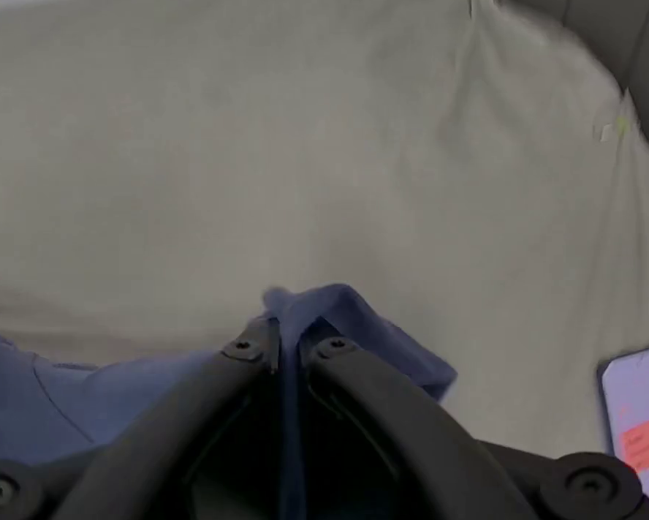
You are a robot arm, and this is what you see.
[request] What is the distance between the camera and the point at x=561, y=411, in meters? Reply in plain English.
[reply] The point at x=561, y=411 lies at roughly 0.273m from the camera.
[request] What is the distance between the camera and the point at x=647, y=35, in meters? Reply in plain English.
[reply] The point at x=647, y=35 lies at roughly 0.328m from the camera.
[request] What is the distance between the camera and the point at x=69, y=286, in meters? Reply in plain English.
[reply] The point at x=69, y=286 lies at roughly 0.319m from the camera.
